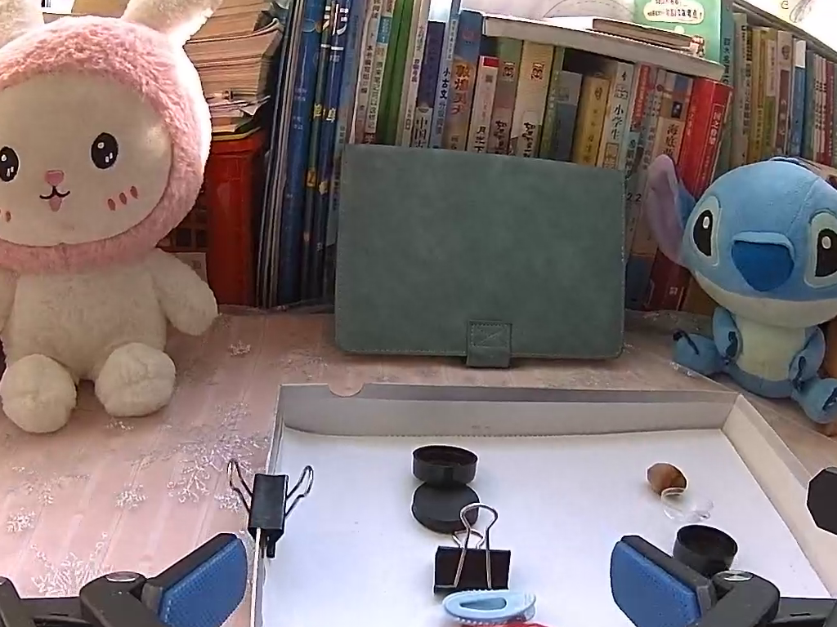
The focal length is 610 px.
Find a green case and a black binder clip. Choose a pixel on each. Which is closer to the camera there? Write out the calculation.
Green case: at (480, 255), depth ≈ 42.7 cm
Black binder clip: at (472, 567), depth ≈ 26.7 cm
Comparison: 26.7 < 42.7
Closer: black binder clip
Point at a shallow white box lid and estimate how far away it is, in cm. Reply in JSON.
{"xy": [519, 411], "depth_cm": 36.5}
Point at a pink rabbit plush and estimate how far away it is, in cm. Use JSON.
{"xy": [78, 206], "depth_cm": 27.4}
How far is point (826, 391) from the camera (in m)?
0.401
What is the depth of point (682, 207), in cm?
45.4
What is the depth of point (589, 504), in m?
0.326
